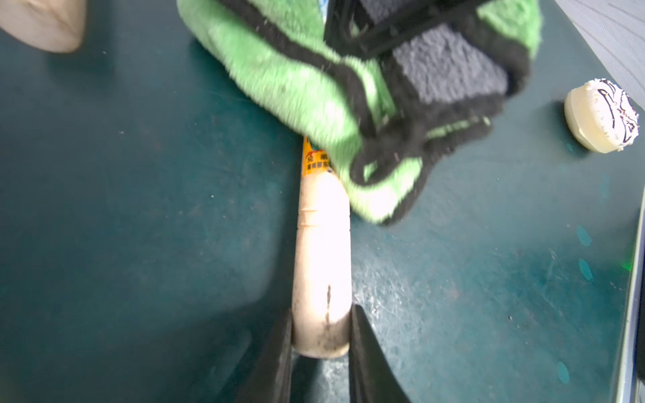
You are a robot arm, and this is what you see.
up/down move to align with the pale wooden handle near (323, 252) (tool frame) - Up 31 millimetres.
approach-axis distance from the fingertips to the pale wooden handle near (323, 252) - 6 millimetres.
